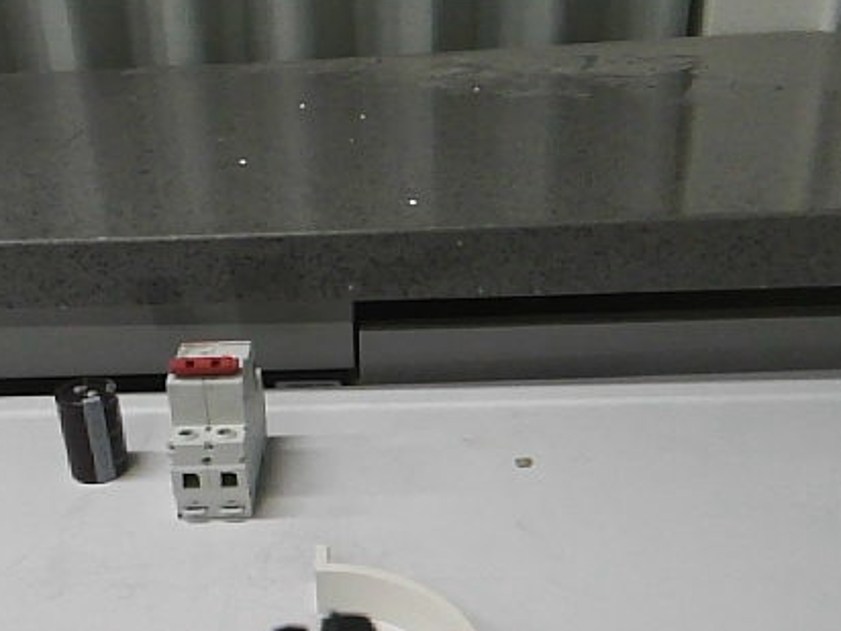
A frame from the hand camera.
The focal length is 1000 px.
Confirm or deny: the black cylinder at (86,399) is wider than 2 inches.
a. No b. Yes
a
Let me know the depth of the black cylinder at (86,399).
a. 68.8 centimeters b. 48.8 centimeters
b
